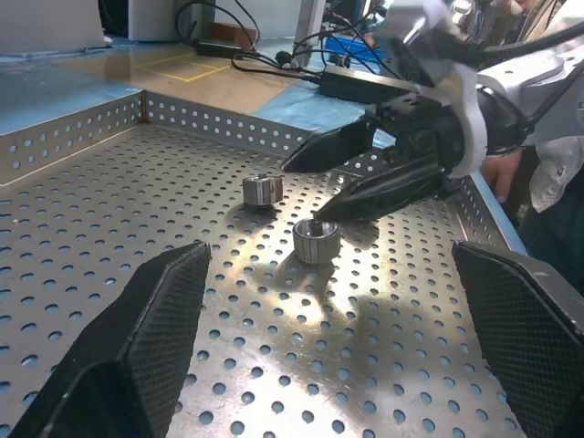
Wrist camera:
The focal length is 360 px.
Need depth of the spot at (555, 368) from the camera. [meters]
0.063
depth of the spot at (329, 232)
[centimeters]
26.1
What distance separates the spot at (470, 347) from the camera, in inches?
8.3
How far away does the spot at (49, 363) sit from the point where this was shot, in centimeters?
16.4
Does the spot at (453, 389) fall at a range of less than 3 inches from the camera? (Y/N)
N
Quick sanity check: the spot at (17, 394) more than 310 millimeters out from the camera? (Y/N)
N
